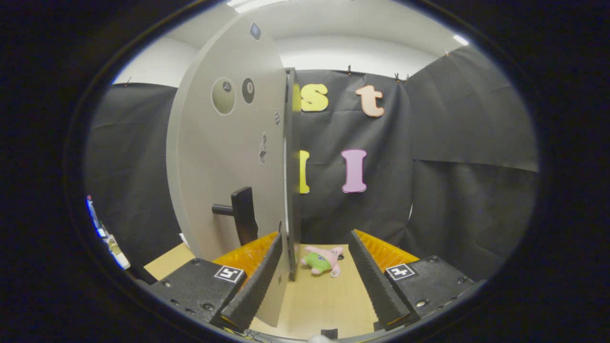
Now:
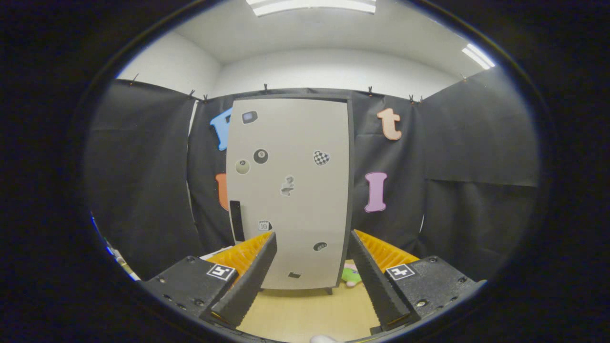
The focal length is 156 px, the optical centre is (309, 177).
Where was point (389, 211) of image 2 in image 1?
[372, 194]
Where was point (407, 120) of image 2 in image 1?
[391, 97]
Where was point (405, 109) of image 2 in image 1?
[389, 87]
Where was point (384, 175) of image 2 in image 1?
[363, 153]
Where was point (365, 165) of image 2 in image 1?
[342, 142]
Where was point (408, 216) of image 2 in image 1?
[394, 200]
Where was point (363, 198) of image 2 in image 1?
[340, 178]
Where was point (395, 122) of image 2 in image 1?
[377, 99]
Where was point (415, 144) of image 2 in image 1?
[400, 122]
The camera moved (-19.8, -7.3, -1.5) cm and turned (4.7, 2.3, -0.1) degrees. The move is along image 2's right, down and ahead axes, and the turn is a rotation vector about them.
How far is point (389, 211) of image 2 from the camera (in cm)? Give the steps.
Same point in image 1: (372, 194)
Lens distortion: too large to triangulate
Estimated depth: about 97.6 cm
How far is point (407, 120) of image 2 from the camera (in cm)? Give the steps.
Same point in image 1: (391, 97)
Lens distortion: too large to triangulate
Estimated depth: about 92.3 cm
